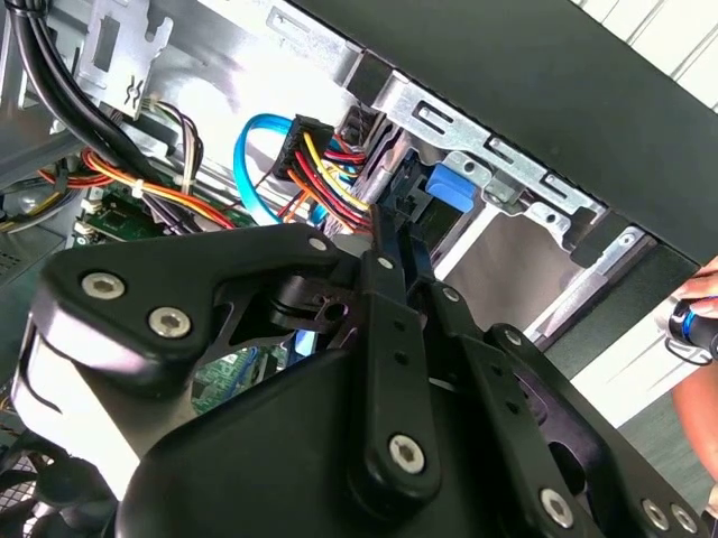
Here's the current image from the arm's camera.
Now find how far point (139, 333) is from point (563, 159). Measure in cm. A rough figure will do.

around 12 centimeters

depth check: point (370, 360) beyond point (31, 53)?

no

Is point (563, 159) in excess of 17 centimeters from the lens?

no

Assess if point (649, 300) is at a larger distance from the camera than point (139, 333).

yes

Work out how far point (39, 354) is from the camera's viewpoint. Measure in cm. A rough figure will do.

around 7 centimeters

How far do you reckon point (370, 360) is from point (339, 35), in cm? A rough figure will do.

around 9 centimeters

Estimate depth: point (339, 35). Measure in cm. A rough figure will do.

around 12 centimeters

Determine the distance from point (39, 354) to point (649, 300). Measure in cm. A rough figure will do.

around 17 centimeters

